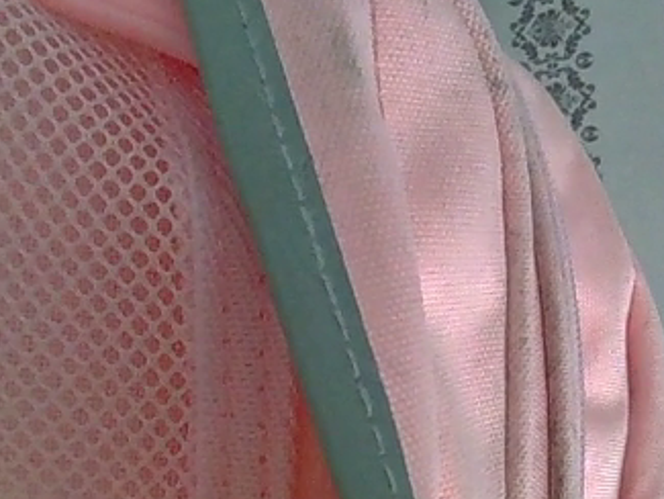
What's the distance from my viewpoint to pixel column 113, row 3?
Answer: about 9.4 cm
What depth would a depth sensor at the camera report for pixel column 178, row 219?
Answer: about 9.3 cm
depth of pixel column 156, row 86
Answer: about 9.5 cm
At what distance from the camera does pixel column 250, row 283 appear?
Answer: about 9.2 cm
